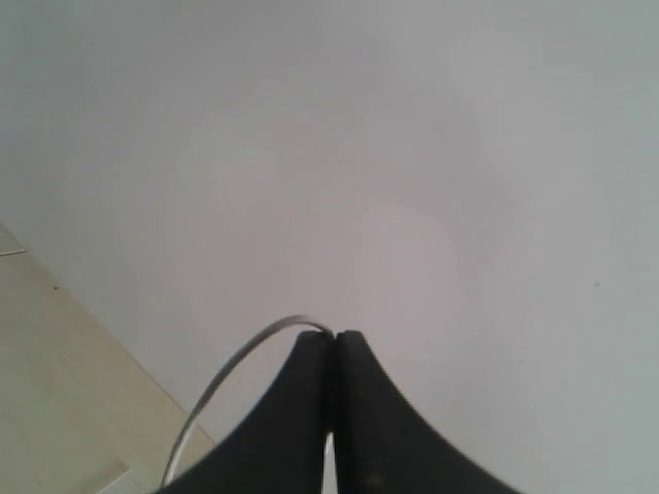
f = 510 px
> Which one is deeper in the image, the surface at (38,332) or the surface at (577,66)? Use a full sentence.
Measured from the camera, the farther of the surface at (577,66) and the surface at (38,332) is the surface at (38,332).
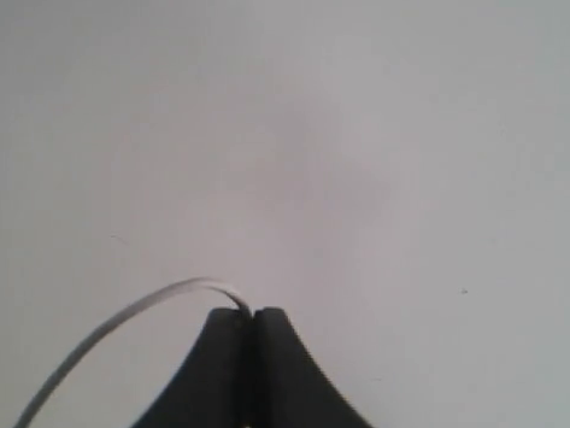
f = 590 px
> Which one is deeper in the image, the surface at (460,246) or the surface at (142,335)? Use a full sentence.
Measured from the camera, the farther of the surface at (142,335) and the surface at (460,246) is the surface at (142,335).
